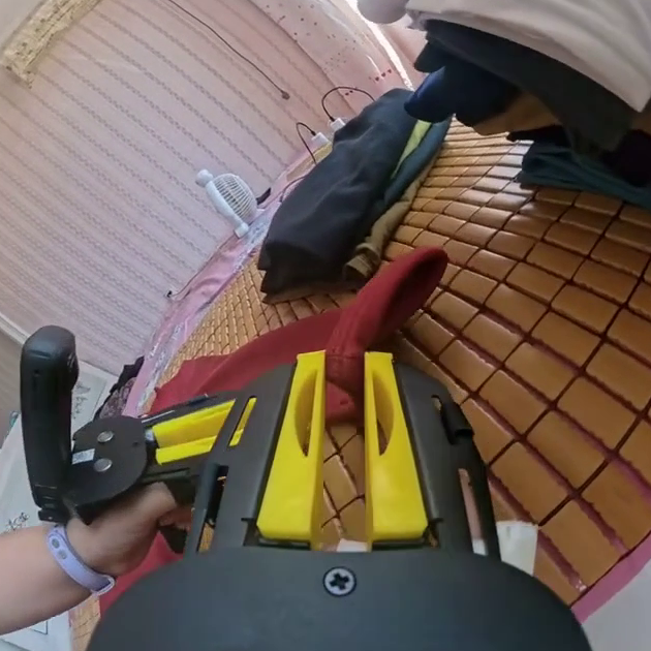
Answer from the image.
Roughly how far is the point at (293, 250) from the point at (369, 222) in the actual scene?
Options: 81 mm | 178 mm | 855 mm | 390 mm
81 mm
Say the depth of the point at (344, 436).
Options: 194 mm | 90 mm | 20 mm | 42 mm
194 mm
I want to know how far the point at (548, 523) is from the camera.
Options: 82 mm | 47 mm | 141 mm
82 mm
